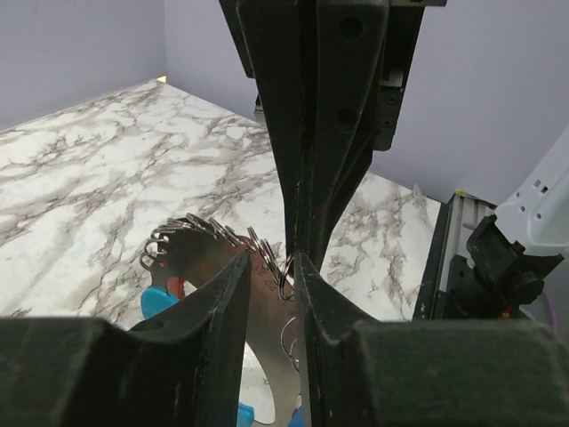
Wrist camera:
Q1. What distance is point (164, 81) from the camera at? Measure in inches.
A1. 35

Q2. By how much does the camera's distance to point (444, 165) exceed its distance to point (201, 342)? Measure in inches.
A2. 25

Q3. What is the depth value of point (375, 134)? Measure in inches.
A3. 7

Q4. Compute the depth of point (88, 160) in camera coordinates. Measure in inches.
A4. 22

